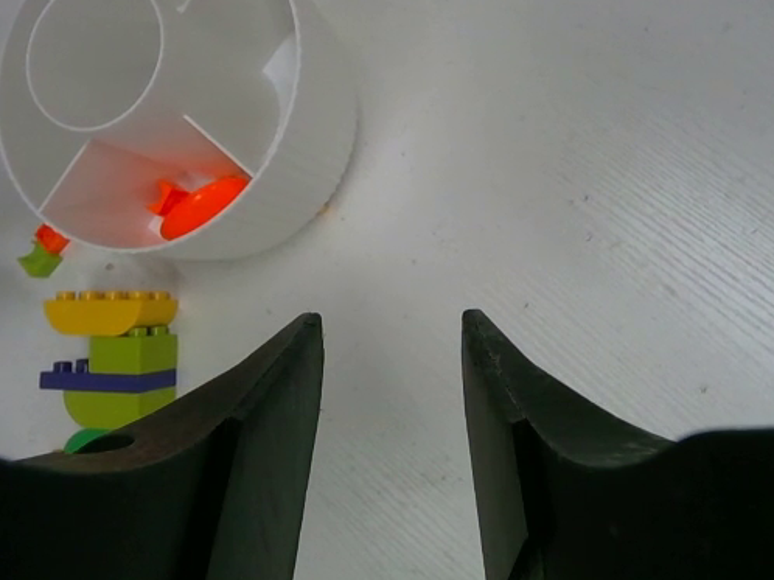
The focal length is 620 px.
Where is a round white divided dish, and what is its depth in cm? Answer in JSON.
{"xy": [167, 58], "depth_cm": 22.3}
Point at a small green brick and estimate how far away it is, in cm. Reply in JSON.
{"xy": [146, 350], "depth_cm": 32.0}
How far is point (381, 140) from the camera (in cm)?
32.3
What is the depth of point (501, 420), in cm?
8.4
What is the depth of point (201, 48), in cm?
24.2
